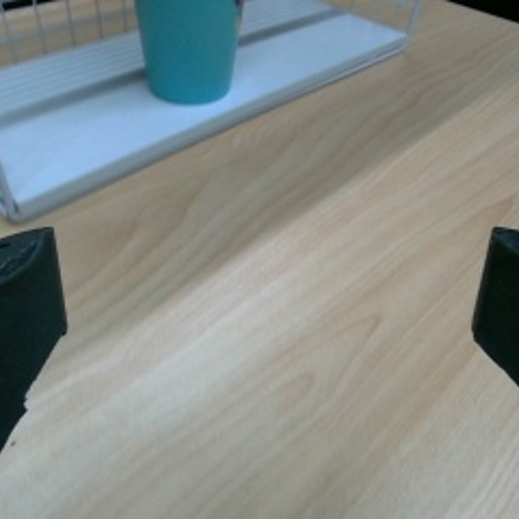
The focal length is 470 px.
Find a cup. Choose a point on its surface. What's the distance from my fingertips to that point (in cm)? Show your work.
Where the fingertips would meet: pixel (277, 268), depth ~ 11.2 cm
Cup: pixel (189, 50), depth ~ 29.2 cm
Forward = object depth - fingertip depth = 29.2 - 11.2 = 18.0 cm
Right of the fingertips ~ -3.9 cm
Down from the fingertips ~ -13.2 cm
Straight-line distance = sqrt(forward**2 + right**2 + down**2) = sqrt(18.0**2 + (-3.9)**2 + (-13.2)**2) = 22.7 cm
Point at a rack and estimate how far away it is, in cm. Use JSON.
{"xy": [102, 130], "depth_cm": 29.7}
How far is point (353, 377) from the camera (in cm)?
20.2
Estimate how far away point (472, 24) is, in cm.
52.9
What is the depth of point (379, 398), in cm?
19.6
